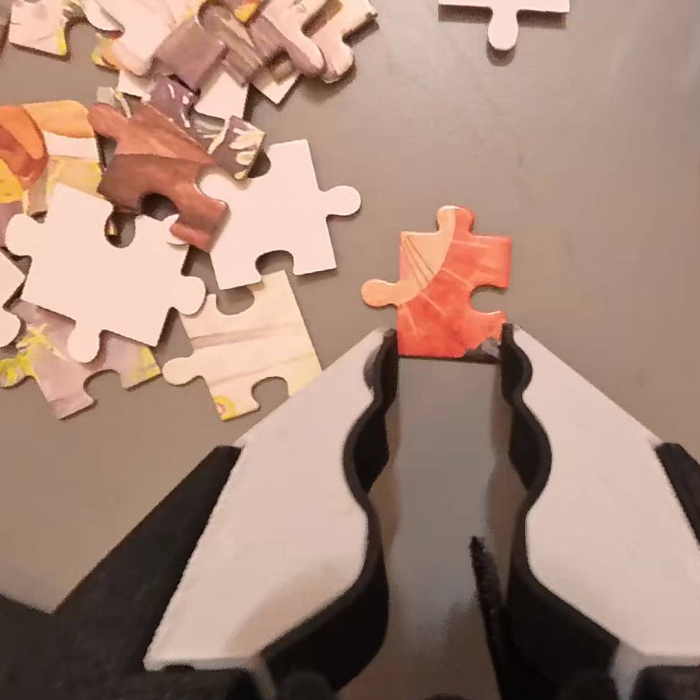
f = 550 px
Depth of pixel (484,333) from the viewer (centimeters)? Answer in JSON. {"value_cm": 15.2}
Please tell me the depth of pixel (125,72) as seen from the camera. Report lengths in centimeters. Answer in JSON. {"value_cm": 15.9}
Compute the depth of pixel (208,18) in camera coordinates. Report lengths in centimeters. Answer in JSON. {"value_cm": 15.2}
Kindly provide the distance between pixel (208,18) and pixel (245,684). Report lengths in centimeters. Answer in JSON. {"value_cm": 15.0}
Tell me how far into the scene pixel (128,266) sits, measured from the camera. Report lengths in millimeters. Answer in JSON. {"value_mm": 160}
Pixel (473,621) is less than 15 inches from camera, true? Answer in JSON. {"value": true}
